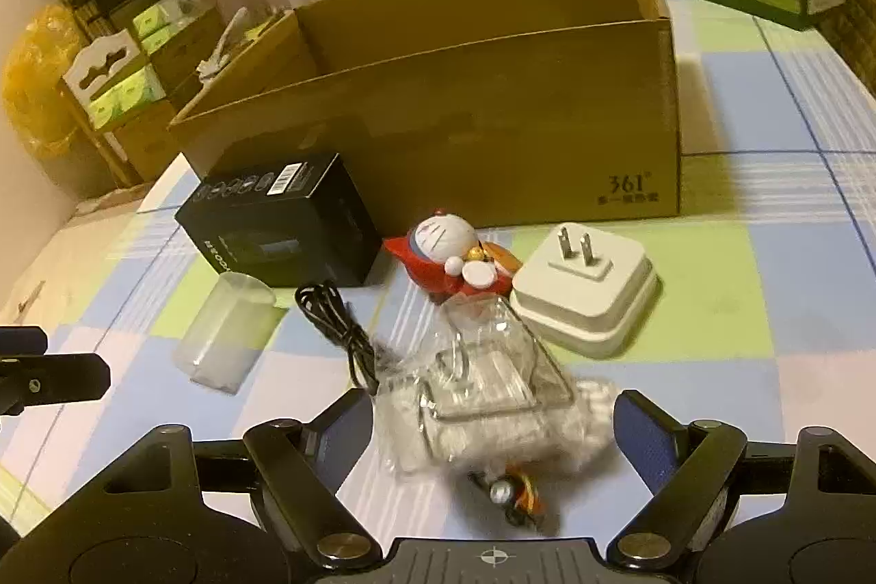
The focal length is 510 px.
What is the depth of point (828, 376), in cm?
20.4
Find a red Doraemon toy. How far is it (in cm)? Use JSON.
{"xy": [453, 257], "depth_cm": 26.2}
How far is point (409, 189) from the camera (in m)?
0.32
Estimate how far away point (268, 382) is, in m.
0.29
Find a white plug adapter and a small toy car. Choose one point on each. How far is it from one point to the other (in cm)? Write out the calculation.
White plug adapter: at (587, 282), depth ≈ 24.6 cm
Small toy car: at (514, 494), depth ≈ 18.0 cm
Offset across the image ≈ 8.7 cm
Depth offset = 24.6 − 18.0 = 6.6 cm
Total distance = √(offset across the image² + depth offset²) = √(8.7² + 6.6²) = 10.9 cm
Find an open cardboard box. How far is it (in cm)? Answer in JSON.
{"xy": [494, 131], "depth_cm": 27.3}
